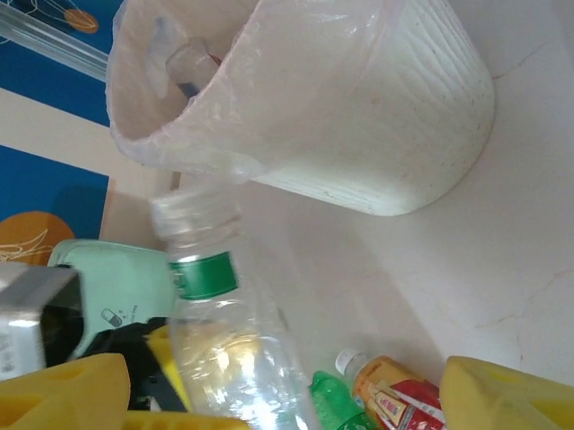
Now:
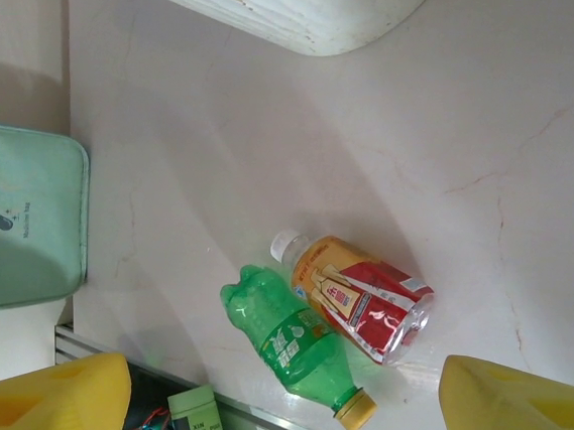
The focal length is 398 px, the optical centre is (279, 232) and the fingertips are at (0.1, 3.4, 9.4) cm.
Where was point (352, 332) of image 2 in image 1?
out of view
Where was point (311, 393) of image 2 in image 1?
out of view
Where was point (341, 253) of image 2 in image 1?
[392, 371]
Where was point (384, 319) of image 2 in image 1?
[426, 429]
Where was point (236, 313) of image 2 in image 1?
[309, 409]
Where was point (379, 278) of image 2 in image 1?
[422, 394]
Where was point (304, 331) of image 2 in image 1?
out of view
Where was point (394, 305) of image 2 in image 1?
[434, 417]
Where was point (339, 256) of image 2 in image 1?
[390, 373]
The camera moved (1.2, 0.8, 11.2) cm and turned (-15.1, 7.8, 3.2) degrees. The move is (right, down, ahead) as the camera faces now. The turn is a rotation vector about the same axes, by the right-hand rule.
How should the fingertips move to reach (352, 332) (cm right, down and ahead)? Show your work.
Match in image 1: out of view, so can't triangulate
Depth ~ 27.6 cm
Right of the camera = (x - centre x) * depth / focal length = (352 - 279) * 27.6 / 398 = 5.1 cm
Down from the camera = (y - centre y) * depth / focal length = (332 - 232) * 27.6 / 398 = 6.9 cm
Offset = (right, down, depth) - fingertips = (5.1, 6.9, 27.6) - (0.1, 3.4, 9.4) = (5.0, 3.5, 18.2) cm
Would closing now pinch that exact spot? no
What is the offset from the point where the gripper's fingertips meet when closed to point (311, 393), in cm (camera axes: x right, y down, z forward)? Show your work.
Match in image 1: out of view, so can't triangulate
Depth ~ 30.8 cm
Right of the camera = (x - centre x) * depth / focal length = (311 - 279) * 30.8 / 398 = 2.5 cm
Down from the camera = (y - centre y) * depth / focal length = (393 - 232) * 30.8 / 398 = 12.5 cm
Offset = (right, down, depth) - fingertips = (2.5, 12.5, 30.8) - (0.1, 3.4, 9.4) = (2.4, 9.1, 21.4) cm
Would closing now pinch that exact spot? no
